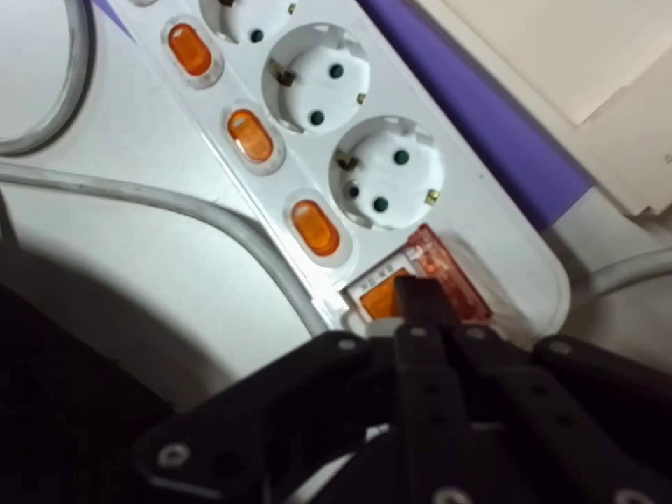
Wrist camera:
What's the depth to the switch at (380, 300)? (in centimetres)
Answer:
17.9 cm
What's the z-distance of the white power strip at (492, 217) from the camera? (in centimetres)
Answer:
16.8 cm
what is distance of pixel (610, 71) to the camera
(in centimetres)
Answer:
19.4 cm
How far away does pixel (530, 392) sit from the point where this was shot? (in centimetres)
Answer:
9.8 cm
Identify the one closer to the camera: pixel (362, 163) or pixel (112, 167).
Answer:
pixel (362, 163)
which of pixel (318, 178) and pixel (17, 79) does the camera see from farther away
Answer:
pixel (17, 79)
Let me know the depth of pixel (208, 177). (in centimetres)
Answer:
23.3 cm
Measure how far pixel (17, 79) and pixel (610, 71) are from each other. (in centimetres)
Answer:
26.8 cm
